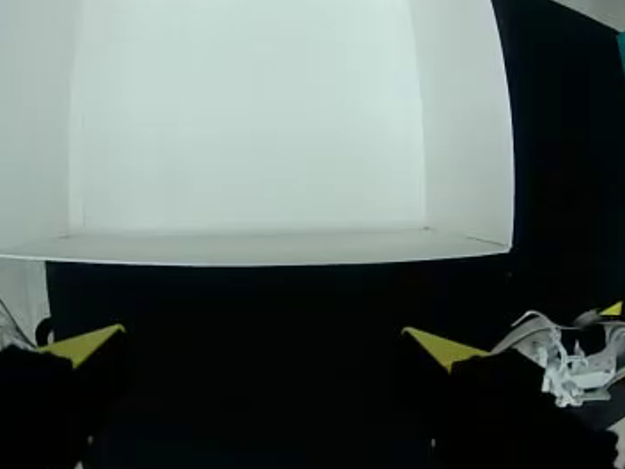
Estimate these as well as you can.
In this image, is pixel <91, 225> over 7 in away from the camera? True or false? True
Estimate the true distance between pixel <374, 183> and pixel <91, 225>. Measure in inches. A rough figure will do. 11 in
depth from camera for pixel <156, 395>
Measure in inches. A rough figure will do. 14 in
